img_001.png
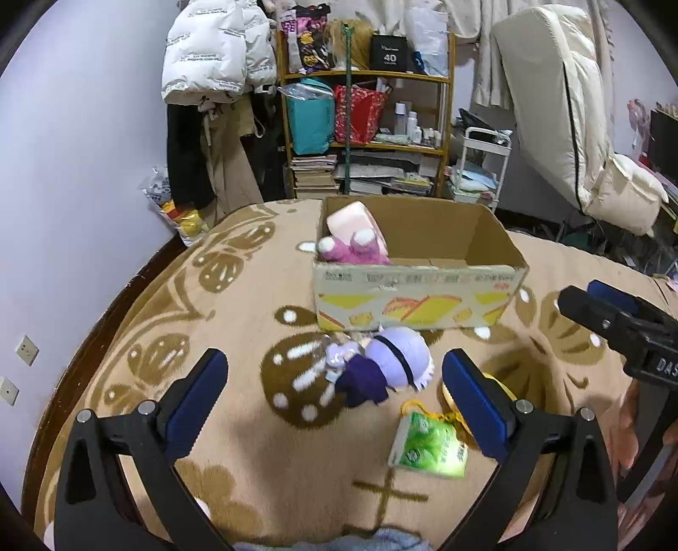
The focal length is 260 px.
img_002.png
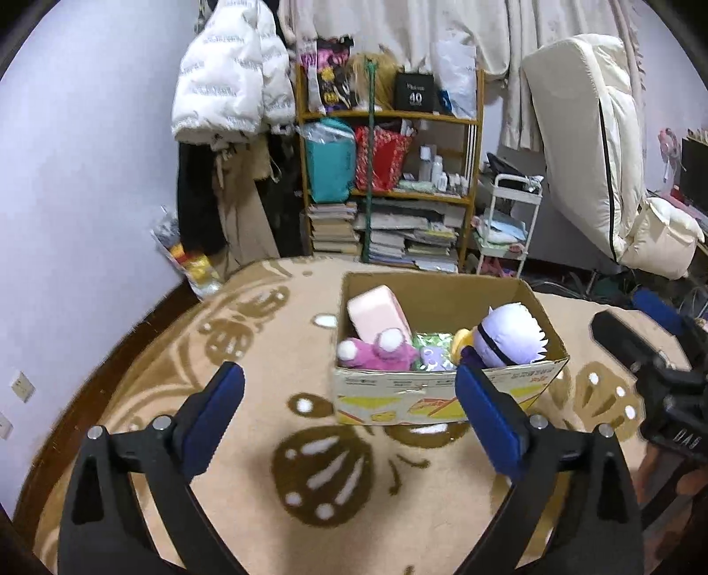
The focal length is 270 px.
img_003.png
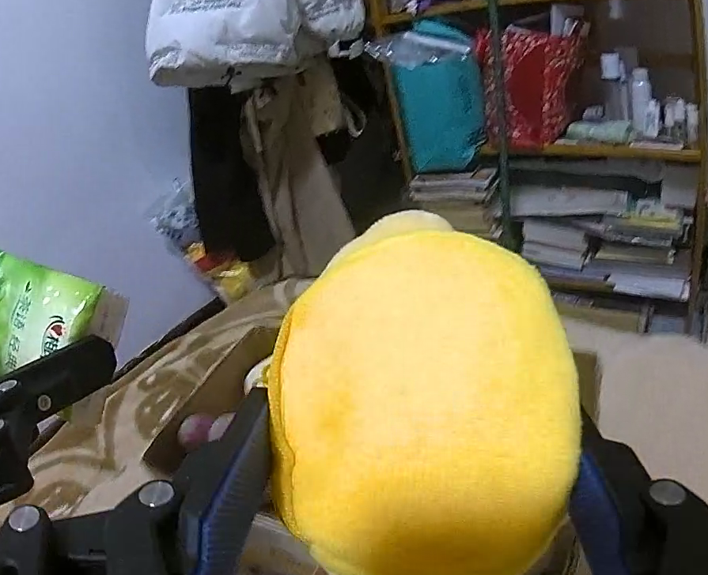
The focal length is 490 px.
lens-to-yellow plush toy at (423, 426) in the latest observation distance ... 89 mm
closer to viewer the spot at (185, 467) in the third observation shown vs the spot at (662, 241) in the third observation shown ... The spot at (185, 467) in the third observation shown
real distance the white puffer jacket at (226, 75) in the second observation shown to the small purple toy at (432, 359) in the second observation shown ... 880 mm
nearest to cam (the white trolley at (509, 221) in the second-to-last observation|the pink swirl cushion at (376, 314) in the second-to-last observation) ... The pink swirl cushion
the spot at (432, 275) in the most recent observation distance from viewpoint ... 104 mm
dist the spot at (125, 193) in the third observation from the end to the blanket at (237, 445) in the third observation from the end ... 1124 mm
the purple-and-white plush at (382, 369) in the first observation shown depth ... 251 mm
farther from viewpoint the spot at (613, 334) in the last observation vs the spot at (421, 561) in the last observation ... The spot at (613, 334) in the last observation
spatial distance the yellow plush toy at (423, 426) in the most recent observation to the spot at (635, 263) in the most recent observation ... 1092 mm
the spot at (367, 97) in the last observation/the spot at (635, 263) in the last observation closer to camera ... The spot at (635, 263) in the last observation
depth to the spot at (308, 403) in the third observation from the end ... 260 mm
